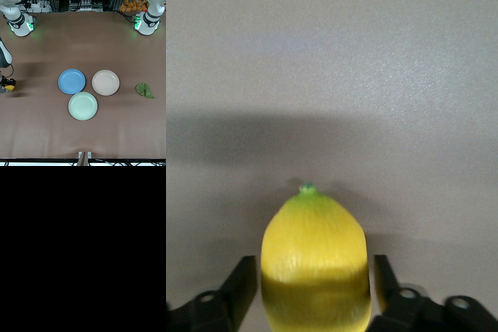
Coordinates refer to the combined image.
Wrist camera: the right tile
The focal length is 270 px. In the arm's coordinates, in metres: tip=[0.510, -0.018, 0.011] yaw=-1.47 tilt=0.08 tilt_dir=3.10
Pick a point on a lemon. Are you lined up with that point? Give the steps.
Lemon: pixel (315, 249)
Going straight down, the gripper lands at: (315, 264)
Gap right in the picture: about 0.002 m
Gap up in the picture: about 0.030 m
Picture right, in the arm's axes = (cos(yaw), sin(yaw)) = (cos(-1.47), sin(-1.47)) = (0.101, -0.995)
Picture up, in the arm's axes = (-sin(yaw), cos(yaw)) = (0.995, 0.101)
Move = gap right * picture right + gap up * picture up = 0.002 * (0.101, -0.995) + 0.030 * (0.995, 0.101) = (0.030, 0.001) m
Target = tip + move = (0.510, -0.018) + (0.030, 0.001) = (0.540, -0.017) m
Distance to move = sqrt(0.030^2 + 0.001^2) = 0.030 m
Lined up (within 0.02 m)? 0.030 >= 0.02, so no
